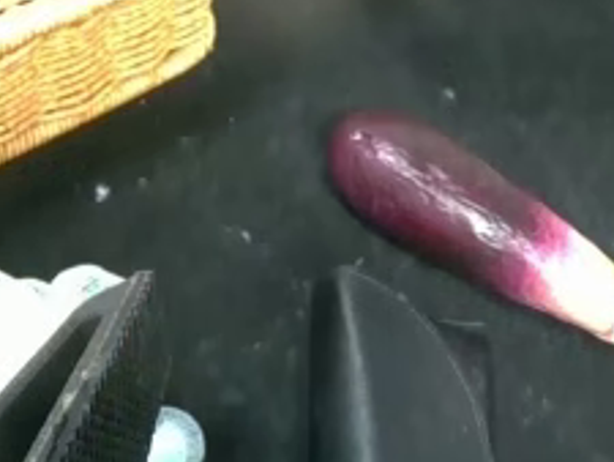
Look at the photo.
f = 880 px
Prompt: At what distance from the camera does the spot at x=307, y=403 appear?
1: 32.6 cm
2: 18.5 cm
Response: 1: 32.6 cm

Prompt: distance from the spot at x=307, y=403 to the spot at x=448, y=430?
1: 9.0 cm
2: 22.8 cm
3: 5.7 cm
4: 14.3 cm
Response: 3: 5.7 cm

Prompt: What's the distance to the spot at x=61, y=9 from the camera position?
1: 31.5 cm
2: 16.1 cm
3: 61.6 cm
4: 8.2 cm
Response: 1: 31.5 cm

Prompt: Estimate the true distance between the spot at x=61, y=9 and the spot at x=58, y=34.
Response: 1.0 cm

